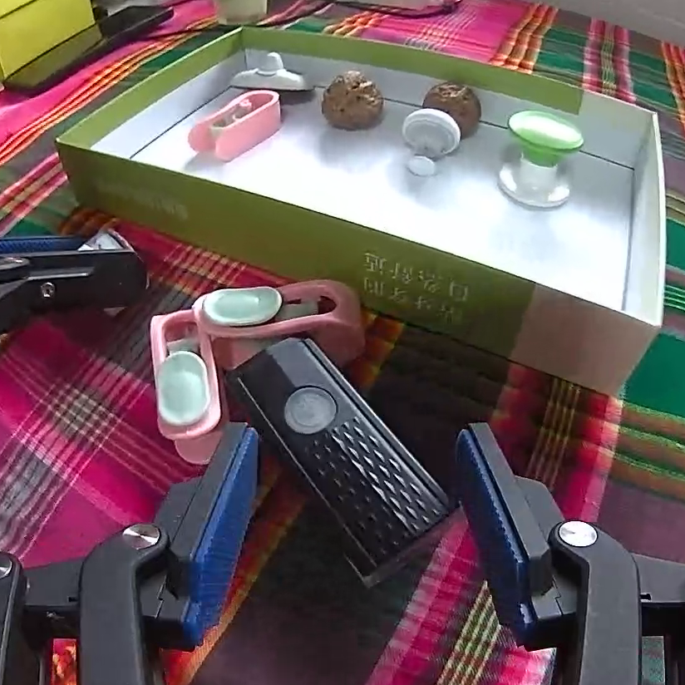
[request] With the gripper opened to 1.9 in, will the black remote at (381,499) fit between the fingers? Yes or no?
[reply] Yes.
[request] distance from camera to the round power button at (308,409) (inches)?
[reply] It's 4.6 in away.
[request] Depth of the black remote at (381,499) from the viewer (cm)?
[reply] Approximately 10.7 cm.
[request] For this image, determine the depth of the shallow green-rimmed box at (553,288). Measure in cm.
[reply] About 12.8 cm from the camera.
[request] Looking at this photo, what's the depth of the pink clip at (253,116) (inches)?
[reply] Its depth is about 9.1 in.
